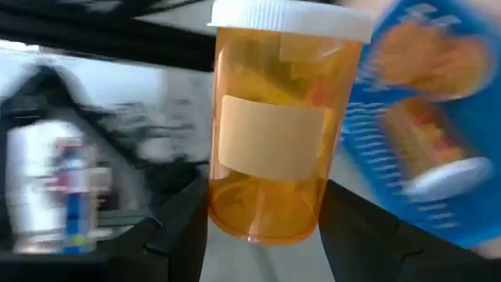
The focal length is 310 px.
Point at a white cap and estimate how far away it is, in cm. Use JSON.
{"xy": [274, 14], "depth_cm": 7.0}
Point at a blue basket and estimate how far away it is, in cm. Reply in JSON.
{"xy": [469, 218], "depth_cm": 19.0}
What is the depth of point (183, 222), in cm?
7.1
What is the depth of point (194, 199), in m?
0.09
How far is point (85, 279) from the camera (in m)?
0.04
